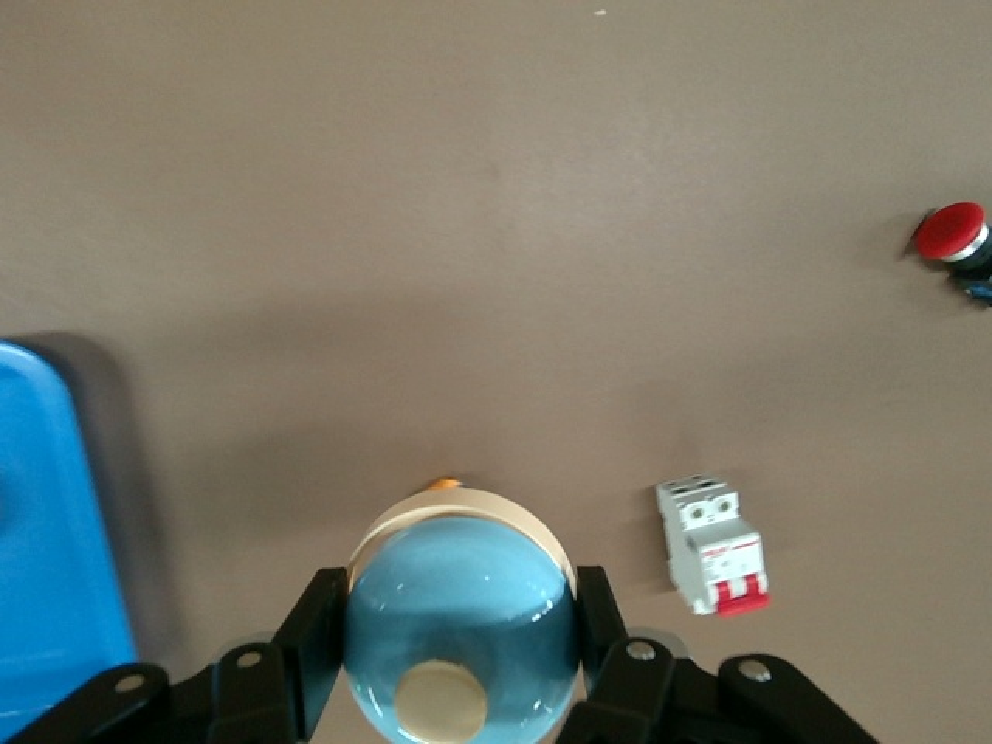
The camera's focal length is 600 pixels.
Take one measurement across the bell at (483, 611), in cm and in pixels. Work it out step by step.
Real size ≈ 5.3 cm
Endpoints: (346, 611), (575, 611)
Size in pixels = 575 − 346 = 229 px
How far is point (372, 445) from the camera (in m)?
0.376
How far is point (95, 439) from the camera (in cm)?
35.8
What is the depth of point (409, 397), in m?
0.373
